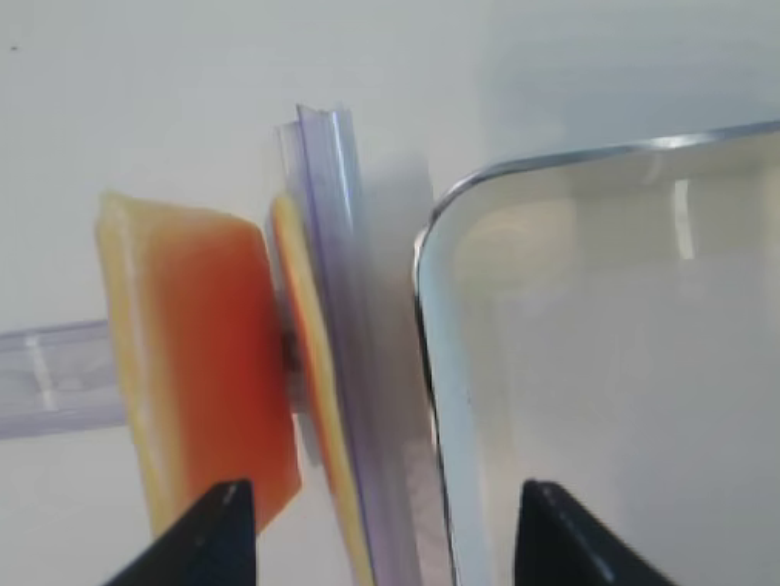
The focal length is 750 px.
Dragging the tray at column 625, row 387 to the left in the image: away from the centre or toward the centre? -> toward the centre
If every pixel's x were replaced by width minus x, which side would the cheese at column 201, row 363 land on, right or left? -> right
